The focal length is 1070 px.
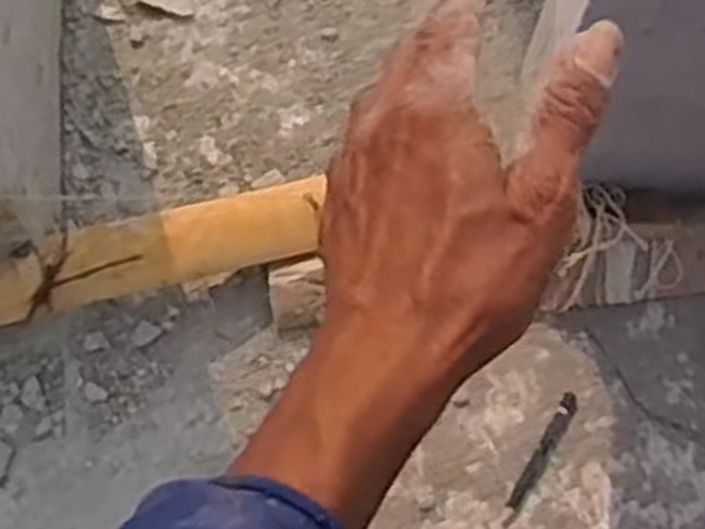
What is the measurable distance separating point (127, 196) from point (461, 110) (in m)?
0.429

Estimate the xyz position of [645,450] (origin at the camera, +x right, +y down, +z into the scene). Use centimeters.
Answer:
(18.9, 12.0, 68.2)

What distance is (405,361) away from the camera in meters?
0.305

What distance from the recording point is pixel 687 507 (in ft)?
2.205

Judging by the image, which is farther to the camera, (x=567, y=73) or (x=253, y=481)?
(x=567, y=73)

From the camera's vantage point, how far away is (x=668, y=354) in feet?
2.304

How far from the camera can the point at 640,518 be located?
2.192 feet

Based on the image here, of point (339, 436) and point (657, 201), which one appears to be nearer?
point (339, 436)

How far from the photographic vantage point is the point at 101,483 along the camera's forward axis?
663mm

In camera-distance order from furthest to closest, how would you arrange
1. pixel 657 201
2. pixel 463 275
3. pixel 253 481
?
pixel 657 201
pixel 463 275
pixel 253 481

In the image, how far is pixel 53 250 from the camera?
63.0cm

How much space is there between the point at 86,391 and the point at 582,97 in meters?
0.437

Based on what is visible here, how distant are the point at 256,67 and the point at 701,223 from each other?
32.4cm

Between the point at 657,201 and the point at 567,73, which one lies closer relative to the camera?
the point at 567,73

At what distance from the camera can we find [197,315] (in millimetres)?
699

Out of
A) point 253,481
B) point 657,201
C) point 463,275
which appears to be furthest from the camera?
point 657,201

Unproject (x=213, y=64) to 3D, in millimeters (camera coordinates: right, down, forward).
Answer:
(-98, -140, 758)

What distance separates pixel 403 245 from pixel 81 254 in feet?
1.168

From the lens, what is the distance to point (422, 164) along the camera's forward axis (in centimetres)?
33.0

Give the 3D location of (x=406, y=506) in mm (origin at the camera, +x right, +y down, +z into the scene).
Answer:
(34, 152, 669)

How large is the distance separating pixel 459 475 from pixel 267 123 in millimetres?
274

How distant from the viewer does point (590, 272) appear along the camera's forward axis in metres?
0.688

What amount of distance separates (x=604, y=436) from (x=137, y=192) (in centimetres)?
34.9
